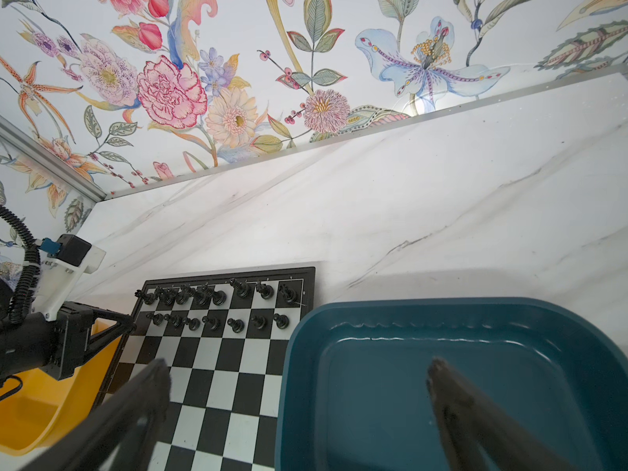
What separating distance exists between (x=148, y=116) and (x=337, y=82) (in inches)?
16.11

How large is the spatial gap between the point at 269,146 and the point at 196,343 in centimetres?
39.7

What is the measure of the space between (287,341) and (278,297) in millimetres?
55

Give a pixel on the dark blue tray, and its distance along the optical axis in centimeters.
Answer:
(418,303), 24.4 centimeters

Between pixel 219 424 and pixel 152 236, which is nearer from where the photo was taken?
pixel 219 424

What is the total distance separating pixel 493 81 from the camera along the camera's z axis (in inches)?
17.31

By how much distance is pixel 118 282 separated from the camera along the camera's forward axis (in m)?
0.505

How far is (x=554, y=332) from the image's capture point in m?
0.227

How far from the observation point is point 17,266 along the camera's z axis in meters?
0.594

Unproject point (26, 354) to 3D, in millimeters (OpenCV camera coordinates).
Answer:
(-299, 117, 259)

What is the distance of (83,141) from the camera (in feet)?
1.983

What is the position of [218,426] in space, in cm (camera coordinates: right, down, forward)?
(-10.6, 19.5, 29.1)

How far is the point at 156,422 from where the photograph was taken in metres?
0.087

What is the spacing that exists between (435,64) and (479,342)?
15.43 inches

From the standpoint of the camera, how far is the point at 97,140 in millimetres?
602

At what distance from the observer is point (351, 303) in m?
0.264

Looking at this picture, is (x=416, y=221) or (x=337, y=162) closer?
(x=416, y=221)

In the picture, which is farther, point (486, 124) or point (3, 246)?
point (3, 246)
